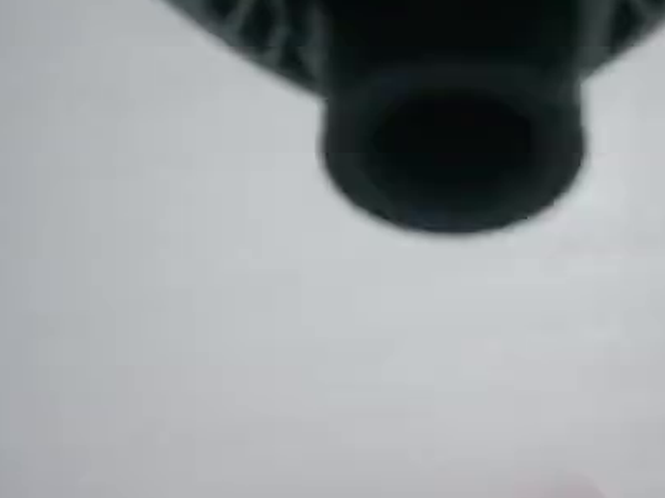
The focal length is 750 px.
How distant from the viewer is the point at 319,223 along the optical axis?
0.270 meters

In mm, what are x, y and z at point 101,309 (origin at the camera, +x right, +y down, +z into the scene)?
(-87, 23, 296)

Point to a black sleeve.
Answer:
(450, 148)

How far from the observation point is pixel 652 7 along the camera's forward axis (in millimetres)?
64

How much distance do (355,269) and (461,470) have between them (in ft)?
0.258

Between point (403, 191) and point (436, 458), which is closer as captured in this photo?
point (403, 191)

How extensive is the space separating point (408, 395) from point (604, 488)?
0.235ft

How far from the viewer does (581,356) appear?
24.7 centimetres

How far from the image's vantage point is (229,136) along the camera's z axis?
27.7 centimetres

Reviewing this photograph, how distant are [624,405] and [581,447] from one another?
0.80 inches

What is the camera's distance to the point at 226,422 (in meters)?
0.285

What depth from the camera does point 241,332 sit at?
0.281 meters

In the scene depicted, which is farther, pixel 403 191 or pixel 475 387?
pixel 475 387

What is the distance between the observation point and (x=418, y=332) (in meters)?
0.262

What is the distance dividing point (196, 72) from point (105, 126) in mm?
42

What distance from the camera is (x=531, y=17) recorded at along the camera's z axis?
0.059m

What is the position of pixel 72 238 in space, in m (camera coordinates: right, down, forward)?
(-0.099, -0.004, 0.297)
